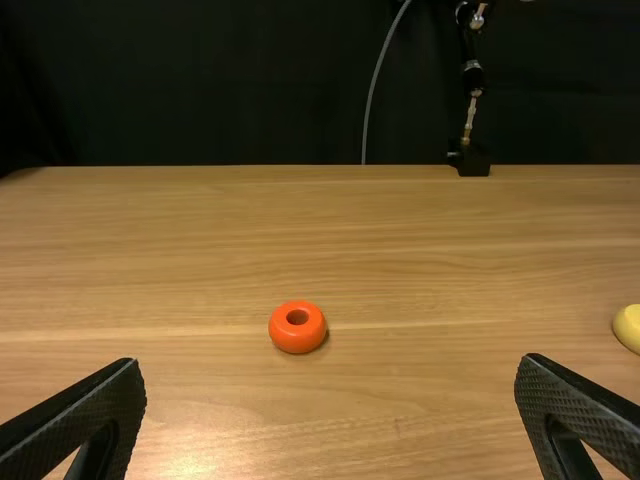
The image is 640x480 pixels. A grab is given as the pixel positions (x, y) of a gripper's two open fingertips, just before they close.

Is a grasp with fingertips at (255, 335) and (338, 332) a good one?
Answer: Yes

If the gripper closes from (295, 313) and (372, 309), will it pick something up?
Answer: No

